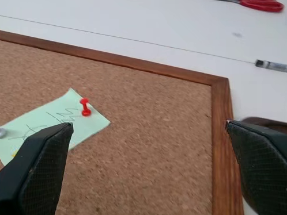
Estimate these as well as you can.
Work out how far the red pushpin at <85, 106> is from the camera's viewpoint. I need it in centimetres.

The red pushpin at <85, 106> sits about 17.1 centimetres away.

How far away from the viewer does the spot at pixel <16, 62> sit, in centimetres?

About 21.4 centimetres.

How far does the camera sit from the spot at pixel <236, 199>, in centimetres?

Depth: 13.8 centimetres.

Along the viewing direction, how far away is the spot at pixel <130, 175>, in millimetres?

Maybe 142 millimetres.

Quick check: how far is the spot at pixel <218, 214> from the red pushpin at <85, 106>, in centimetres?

About 11.4 centimetres.

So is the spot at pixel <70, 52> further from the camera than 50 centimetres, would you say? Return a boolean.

false

